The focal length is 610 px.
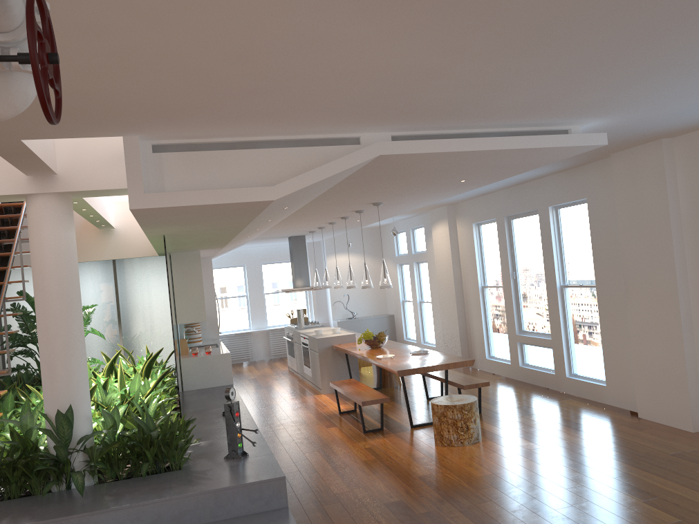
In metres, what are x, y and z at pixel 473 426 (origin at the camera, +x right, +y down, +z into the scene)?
(1.19, 1.59, 5.91)

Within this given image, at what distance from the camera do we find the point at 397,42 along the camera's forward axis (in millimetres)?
2577

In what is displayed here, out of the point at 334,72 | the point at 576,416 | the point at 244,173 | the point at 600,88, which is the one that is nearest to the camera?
the point at 334,72

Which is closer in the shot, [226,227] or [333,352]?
[226,227]

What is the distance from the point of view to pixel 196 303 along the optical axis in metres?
8.43

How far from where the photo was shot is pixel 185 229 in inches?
206

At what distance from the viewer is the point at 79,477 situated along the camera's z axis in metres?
4.34

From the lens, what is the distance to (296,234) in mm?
10840

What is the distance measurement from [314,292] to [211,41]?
1172 cm

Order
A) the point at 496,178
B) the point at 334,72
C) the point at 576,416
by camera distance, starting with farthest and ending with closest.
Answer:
the point at 576,416, the point at 496,178, the point at 334,72

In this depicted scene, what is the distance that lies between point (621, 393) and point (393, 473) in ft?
9.67

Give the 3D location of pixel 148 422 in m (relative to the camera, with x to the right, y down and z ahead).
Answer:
(-1.58, 1.26, 4.83)

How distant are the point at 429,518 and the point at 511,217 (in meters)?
5.26

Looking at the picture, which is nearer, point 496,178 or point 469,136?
point 469,136

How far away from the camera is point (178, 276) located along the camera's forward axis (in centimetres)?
838

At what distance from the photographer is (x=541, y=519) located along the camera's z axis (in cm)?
409

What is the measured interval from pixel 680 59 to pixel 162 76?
2632 millimetres

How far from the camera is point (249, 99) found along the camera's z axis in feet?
10.4

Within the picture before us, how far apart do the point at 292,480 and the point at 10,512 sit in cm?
217

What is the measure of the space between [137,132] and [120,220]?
553 centimetres

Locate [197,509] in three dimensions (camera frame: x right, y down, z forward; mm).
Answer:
(-1036, 1688, 4175)

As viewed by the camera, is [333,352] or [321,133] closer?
[321,133]

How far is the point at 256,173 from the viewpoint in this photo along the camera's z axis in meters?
4.01
